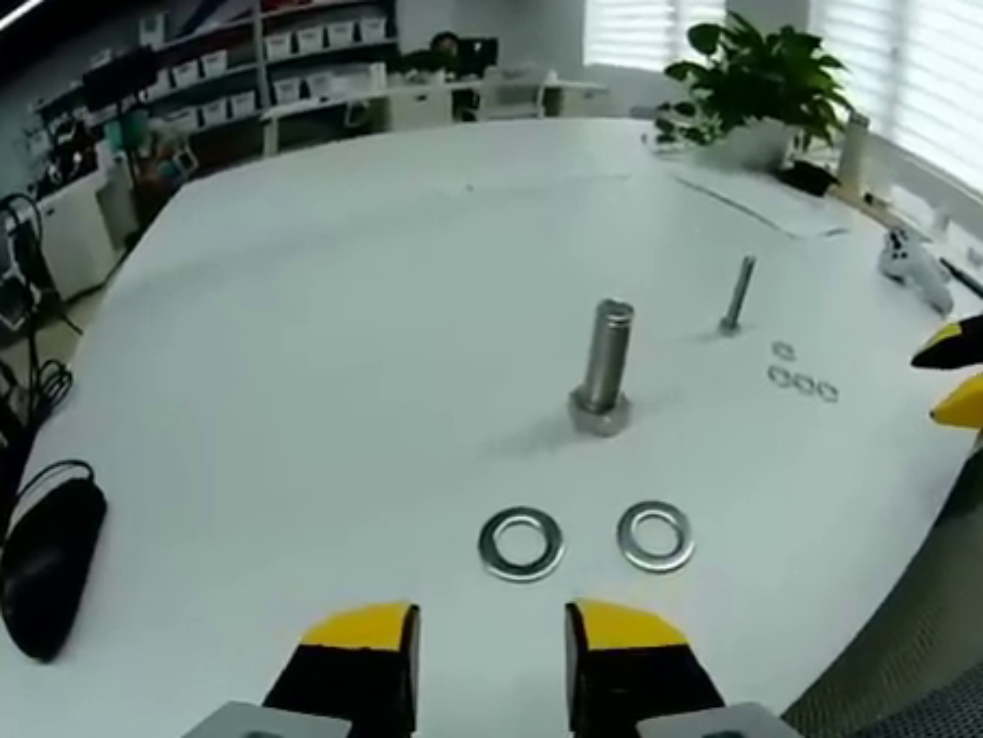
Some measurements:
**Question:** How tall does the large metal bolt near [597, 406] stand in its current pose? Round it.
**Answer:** about 0.07m

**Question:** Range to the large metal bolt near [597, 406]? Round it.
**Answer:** about 0.23m

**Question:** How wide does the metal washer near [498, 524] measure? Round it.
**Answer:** about 0.04m

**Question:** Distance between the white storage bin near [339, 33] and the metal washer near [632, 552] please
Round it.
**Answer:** about 5.48m

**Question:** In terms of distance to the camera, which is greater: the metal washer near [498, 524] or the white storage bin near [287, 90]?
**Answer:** the white storage bin

